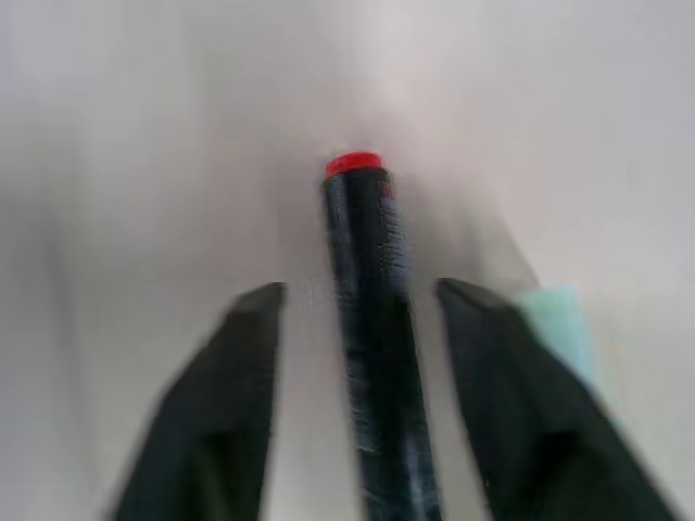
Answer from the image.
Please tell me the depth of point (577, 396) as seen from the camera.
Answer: ~6.4 centimetres
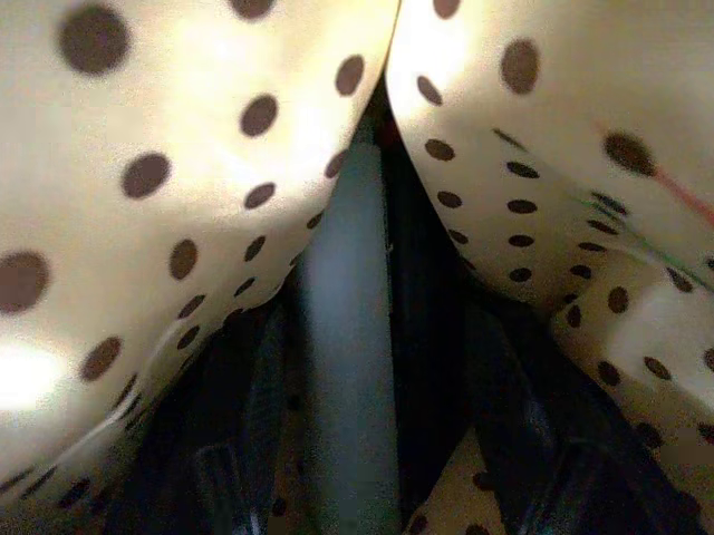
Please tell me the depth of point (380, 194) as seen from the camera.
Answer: ~8.7 centimetres
